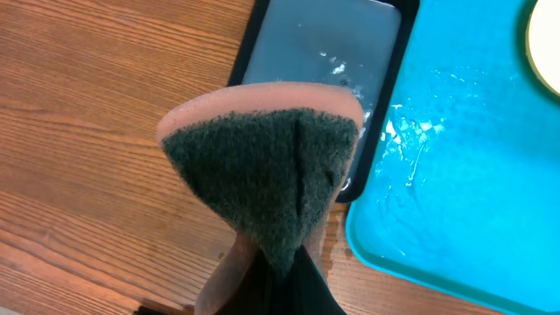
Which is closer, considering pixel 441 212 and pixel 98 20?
pixel 441 212

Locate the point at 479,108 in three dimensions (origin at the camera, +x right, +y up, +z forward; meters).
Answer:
(0.247, 0.061, 0.351)

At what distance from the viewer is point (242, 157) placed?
7.9 centimetres

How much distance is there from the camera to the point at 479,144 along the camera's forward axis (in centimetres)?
34.8

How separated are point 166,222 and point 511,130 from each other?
17.57 inches

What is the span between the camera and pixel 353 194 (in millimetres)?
326

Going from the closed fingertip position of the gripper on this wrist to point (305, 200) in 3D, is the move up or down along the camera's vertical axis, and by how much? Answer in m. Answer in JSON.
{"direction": "up", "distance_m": 0.021}

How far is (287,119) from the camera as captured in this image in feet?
0.250

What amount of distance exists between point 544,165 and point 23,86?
683 mm

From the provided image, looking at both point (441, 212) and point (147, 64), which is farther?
point (147, 64)

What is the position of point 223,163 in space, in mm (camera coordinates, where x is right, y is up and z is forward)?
(-16, -1, 80)

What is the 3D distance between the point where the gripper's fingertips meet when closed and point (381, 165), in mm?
288

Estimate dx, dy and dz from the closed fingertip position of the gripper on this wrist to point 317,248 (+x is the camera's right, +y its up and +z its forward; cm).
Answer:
(4.5, -7.8, 25.8)

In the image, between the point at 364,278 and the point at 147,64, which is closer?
the point at 364,278

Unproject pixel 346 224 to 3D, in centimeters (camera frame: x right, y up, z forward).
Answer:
(7.8, -8.0, 34.4)

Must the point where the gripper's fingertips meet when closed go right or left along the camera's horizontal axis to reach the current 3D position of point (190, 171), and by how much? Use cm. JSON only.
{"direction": "left", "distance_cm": 2.5}

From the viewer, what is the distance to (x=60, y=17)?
38.8 cm

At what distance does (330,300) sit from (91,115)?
422 mm

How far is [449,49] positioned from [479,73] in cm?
4.8

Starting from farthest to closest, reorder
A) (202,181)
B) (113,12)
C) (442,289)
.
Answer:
(113,12)
(442,289)
(202,181)

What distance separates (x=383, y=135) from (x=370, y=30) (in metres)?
0.135

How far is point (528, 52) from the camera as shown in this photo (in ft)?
1.127

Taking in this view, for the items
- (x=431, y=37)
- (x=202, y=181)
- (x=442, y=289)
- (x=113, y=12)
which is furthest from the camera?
(x=113, y=12)

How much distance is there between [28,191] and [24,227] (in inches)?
1.86

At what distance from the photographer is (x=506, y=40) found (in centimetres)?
35.5

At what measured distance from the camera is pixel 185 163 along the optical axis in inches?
3.20

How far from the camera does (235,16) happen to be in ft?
1.235
